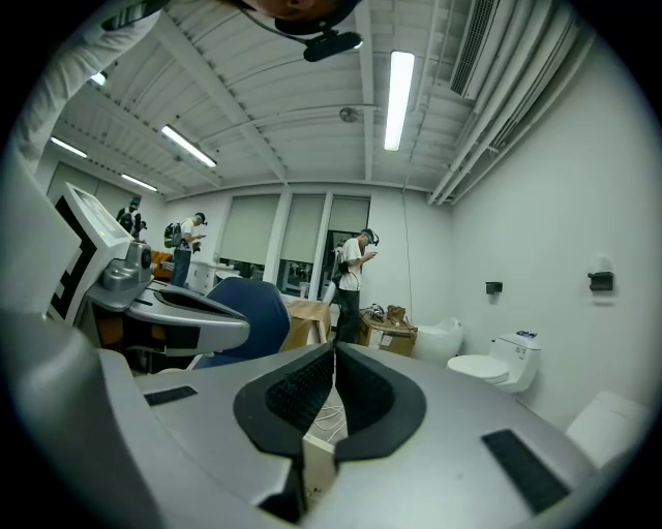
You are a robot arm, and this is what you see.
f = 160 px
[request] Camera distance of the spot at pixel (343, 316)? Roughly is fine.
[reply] Around 1.8 m.
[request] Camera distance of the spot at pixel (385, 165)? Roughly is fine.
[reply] Around 2.4 m.
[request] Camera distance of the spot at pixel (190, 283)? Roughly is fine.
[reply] Around 2.9 m.
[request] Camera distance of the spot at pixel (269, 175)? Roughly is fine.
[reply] Around 3.0 m.
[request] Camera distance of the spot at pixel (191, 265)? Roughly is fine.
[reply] Around 2.9 m.
